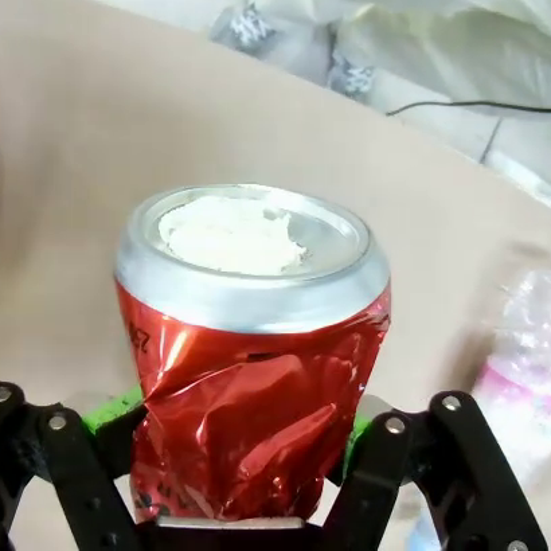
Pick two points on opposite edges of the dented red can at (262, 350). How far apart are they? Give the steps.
True size: about 5.5 cm
Edges: (135, 356), (379, 346)
Apparent size = sqrt((379 - 135)^2 + (356 - 346)^2) = 244 px
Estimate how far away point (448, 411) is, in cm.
10.4
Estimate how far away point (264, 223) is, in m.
0.125
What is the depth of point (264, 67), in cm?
15.8
